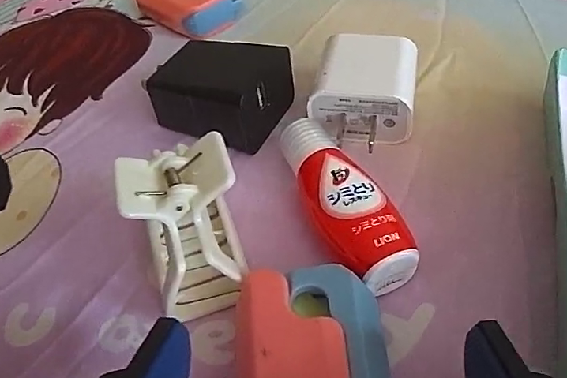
Were the red bottle at (354, 216) swapped with the cream clip, would the red bottle at (354, 216) move toward the right side of the frame?
Answer: no
If the camera image were flipped horizontally, on which side of the white charger at (366, 89) would the black charger at (223, 93) appear, left or right?
Answer: right
To move the cream clip farther from the frame's centre, would a right or left pan of the camera help?
Answer: right
If I crop a thin strip at a time from the right side, which of the black charger at (223, 93) or the red bottle at (354, 216) stays in the picture longer?
Answer: the black charger
